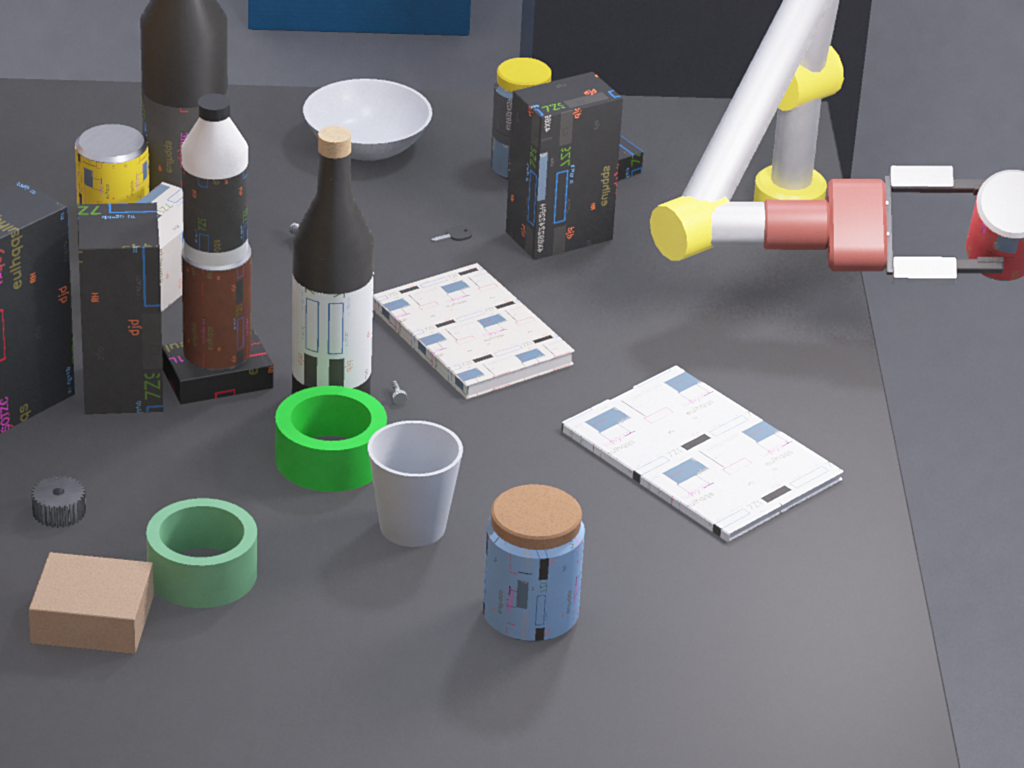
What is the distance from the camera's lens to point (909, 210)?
4.877 metres

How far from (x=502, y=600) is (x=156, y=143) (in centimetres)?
74.4

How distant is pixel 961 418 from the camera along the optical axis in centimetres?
443.6

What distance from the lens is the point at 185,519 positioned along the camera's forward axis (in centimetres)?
294.1

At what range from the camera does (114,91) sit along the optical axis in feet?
11.936

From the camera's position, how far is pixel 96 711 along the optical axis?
9.096 feet

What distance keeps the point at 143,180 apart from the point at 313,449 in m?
0.465

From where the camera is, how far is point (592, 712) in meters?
2.800

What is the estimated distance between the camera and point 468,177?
351.9 centimetres

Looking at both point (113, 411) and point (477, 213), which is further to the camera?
point (477, 213)

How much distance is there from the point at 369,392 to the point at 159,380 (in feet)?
0.662

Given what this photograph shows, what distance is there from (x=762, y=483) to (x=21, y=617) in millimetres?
704

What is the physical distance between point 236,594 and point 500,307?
519 mm

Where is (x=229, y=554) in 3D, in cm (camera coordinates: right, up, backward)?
(-24.9, -15.0, -288.0)

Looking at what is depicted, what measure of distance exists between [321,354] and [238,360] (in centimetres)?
10.4

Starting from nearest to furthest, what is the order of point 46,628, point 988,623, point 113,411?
1. point 46,628
2. point 113,411
3. point 988,623

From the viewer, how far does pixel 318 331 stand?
3.071 metres

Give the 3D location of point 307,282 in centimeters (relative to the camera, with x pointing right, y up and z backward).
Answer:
(-19.1, 9.5, -304.6)

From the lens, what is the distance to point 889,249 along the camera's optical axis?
126.83 inches

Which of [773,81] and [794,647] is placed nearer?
[794,647]

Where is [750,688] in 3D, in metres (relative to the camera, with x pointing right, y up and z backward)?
(0.207, -0.264, -2.835)

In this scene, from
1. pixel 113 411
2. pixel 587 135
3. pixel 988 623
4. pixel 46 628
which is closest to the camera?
pixel 46 628
